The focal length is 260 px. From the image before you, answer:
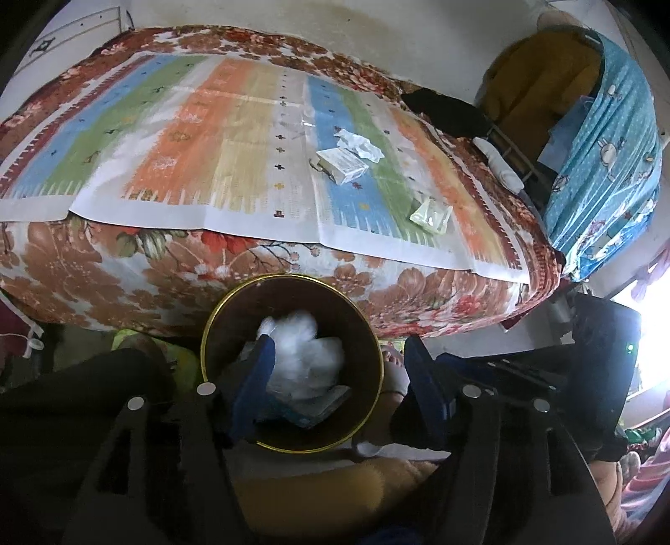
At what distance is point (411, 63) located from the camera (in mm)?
992

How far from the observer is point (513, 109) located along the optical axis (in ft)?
3.06

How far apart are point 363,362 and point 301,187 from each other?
286mm

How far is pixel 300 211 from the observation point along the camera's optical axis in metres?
0.35

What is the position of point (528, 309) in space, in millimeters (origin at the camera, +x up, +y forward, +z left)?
(-117, 742, -687)

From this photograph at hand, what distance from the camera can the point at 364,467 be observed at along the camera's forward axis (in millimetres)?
308

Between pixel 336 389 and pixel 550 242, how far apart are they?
1128 mm

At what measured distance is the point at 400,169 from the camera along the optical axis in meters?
0.58

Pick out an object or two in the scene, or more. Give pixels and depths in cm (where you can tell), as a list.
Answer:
- striped paper sheet [188, 139]: 34.0 cm
- floral bed [105, 276]

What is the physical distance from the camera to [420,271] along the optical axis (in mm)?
437

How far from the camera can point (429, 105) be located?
1085mm

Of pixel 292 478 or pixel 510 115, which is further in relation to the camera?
pixel 510 115

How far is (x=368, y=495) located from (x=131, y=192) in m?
0.52

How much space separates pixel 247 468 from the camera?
567mm

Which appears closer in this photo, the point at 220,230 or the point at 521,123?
the point at 220,230

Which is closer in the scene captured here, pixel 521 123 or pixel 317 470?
pixel 317 470

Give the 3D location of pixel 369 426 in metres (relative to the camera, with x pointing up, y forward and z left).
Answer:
(-0.330, 0.501, -0.069)

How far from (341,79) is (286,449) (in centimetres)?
122.3
